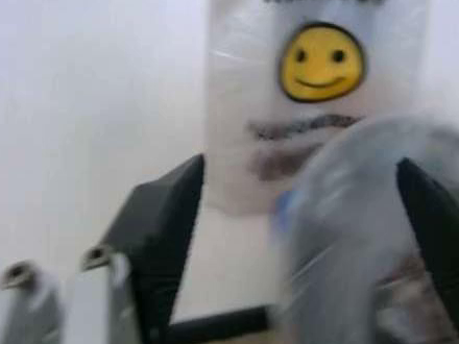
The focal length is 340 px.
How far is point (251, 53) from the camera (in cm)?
44.7
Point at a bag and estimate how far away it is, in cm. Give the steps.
Location: (318, 15)
Opposite edges: (207, 68), (417, 68)
Size in pixels = 417 - 207 = 210 px
True size ≈ 31.0 cm
Distance = focal length · true size / size in pixels = 340 · 31.0 / 210 = 50.2 cm
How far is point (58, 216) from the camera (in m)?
0.489
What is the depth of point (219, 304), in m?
0.636
